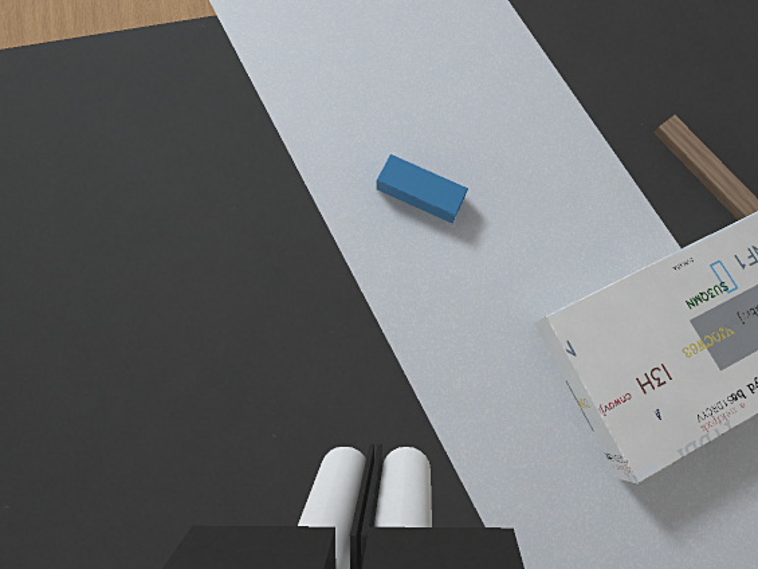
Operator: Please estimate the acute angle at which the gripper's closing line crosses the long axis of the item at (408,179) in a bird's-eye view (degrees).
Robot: About 24 degrees
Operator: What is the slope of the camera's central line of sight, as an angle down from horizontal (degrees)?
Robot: About 76 degrees
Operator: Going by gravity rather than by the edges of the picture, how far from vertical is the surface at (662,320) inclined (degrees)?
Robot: About 90 degrees
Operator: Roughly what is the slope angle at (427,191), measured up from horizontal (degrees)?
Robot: About 0 degrees
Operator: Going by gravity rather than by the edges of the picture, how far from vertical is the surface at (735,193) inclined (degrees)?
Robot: About 89 degrees
